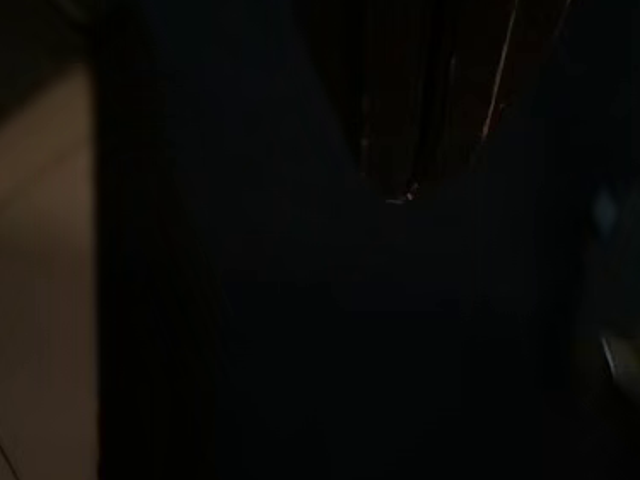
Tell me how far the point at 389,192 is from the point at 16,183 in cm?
85.0

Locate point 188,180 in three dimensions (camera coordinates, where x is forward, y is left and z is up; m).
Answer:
(0.800, 0.152, 0.070)

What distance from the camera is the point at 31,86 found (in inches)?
33.77

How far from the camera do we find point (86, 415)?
0.767 meters

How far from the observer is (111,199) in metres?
0.815

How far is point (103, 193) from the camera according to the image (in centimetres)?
81.9

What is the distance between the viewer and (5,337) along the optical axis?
80.7 centimetres

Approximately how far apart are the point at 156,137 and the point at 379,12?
78.4 cm

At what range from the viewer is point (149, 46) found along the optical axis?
848 mm

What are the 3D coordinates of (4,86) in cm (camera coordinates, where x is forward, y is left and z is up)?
(83.5, 38.0, 18.5)

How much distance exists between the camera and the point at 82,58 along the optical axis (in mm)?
864

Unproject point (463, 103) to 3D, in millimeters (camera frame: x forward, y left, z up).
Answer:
(79, -17, 16)

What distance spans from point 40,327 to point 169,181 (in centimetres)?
22.8

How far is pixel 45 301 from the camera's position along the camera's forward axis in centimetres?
80.5

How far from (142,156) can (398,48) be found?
0.782 meters

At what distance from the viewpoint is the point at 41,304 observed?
2.640 feet
